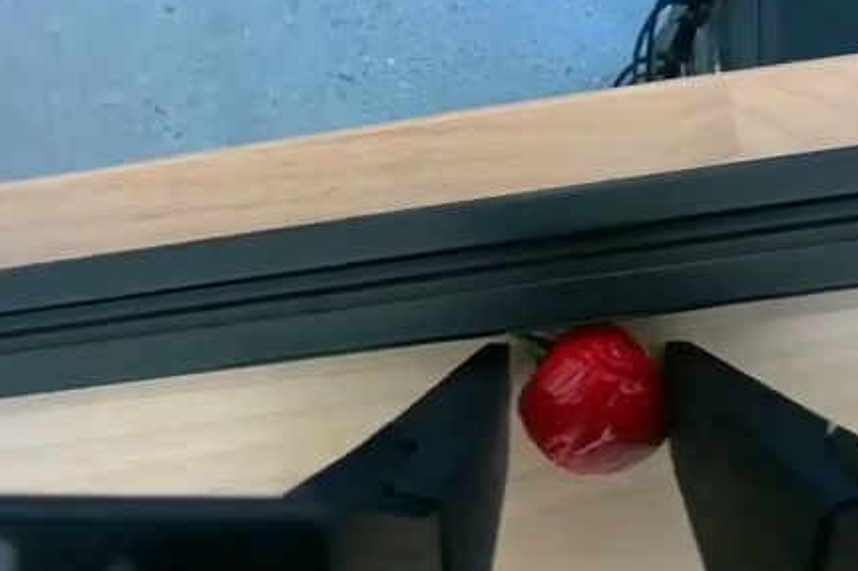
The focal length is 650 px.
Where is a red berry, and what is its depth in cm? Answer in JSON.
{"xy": [594, 396], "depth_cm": 9.0}
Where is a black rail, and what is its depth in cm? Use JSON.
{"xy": [466, 253], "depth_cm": 9.6}
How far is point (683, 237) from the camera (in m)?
0.09
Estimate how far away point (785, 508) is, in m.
0.07
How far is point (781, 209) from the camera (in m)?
0.09
